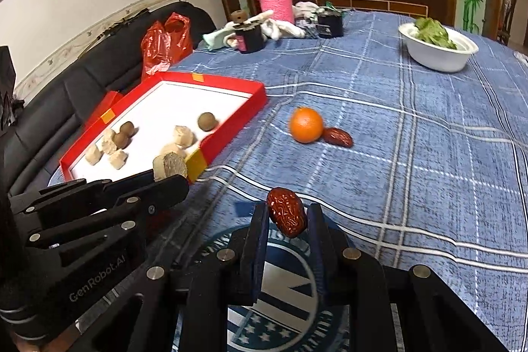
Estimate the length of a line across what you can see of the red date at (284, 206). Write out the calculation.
Physical size ~ 2.9 cm
Opposite edges: (280, 187), (293, 237)
Size in the image = sqrt((293 - 280)**2 + (237 - 187)**2) = 52 px
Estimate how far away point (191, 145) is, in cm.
25.9
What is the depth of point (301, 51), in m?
0.410
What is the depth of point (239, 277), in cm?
6.8
